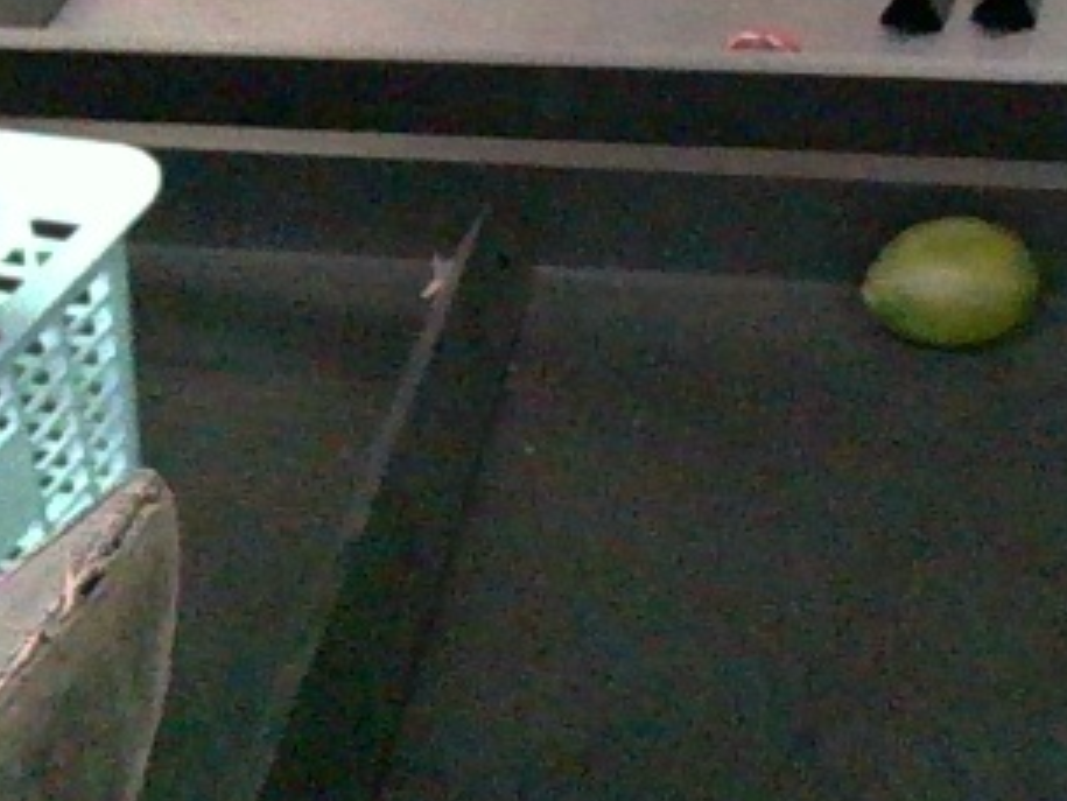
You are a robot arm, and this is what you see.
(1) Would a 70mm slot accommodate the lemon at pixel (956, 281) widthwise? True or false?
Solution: False.
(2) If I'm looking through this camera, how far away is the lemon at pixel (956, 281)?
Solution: Approximately 0.740m.
